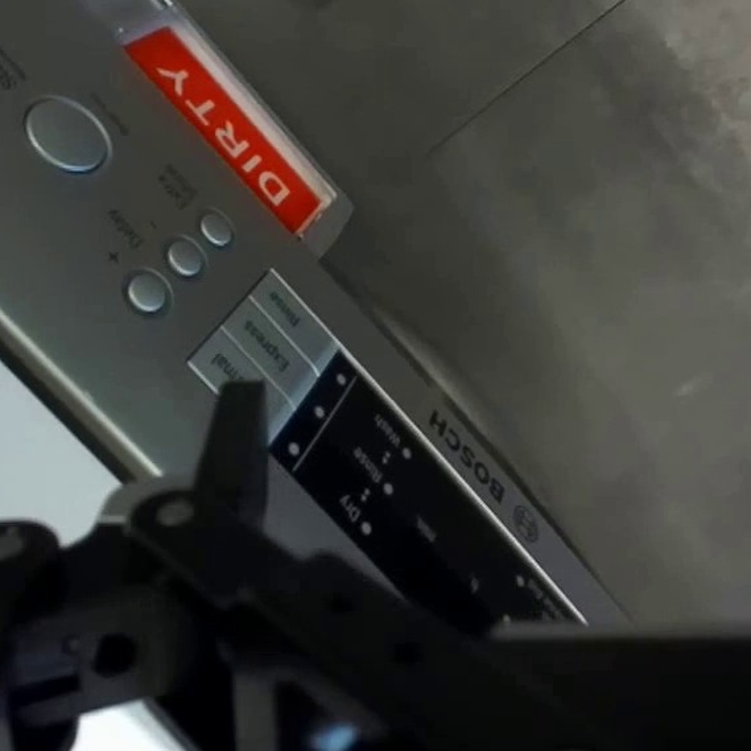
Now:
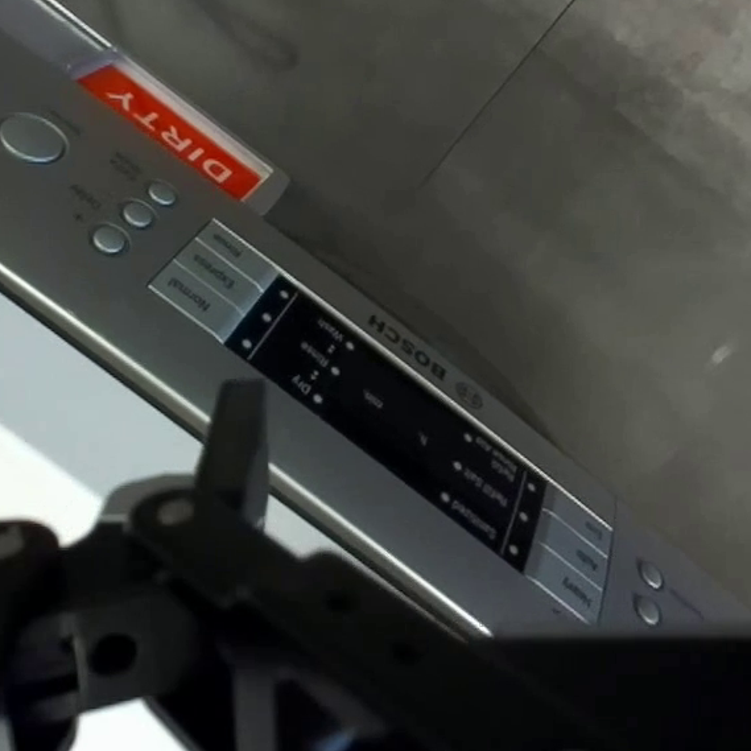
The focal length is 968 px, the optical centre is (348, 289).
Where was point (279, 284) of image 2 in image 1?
[336, 365]
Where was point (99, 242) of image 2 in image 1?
[135, 295]
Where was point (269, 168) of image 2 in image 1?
[332, 189]
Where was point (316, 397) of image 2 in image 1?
[364, 526]
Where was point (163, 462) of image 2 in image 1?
hidden
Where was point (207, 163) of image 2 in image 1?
[264, 176]
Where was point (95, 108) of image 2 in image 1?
[144, 93]
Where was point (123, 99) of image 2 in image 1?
[176, 79]
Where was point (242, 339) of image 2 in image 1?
[289, 443]
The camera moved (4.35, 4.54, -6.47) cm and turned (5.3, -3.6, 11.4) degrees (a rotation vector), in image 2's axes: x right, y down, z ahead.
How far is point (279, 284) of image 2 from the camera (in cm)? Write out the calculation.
Match in image 1: (336, 365)
Lens distortion: small
With the camera's turn undone = (336, 365) rotated by (-5.3, 3.6, -11.4) degrees = (421, 450)
Parallax in y = 450 - 284 = 166 px
Pixels from centre = 450 - 289 = 161 px
Depth = (focal length · move down - pixels from centre · move ahead) / parallax = (968 · 4.54 - 161 · (-6.47)) / 166 = (4394.72 - (-1041.67)) / 166 = 5436.39 / 166 = 32.7 cm
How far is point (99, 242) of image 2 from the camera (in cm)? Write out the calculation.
Match in image 1: (135, 295)
Lens distortion: small
With the camera's turn undone = (135, 295) rotated by (-5.3, 3.6, -11.4) degrees = (211, 420)
Parallax in y = 420 - 242 = 178 px
Pixels from centre = 420 - 289 = 131 px
Depth = (focal length · move down - pixels from centre · move ahead) / parallax = (968 · 4.54 - 131 · (-6.47)) / 178 = (4394.72 - (-847.57)) / 178 = 5242.29 / 178 = 29.5 cm
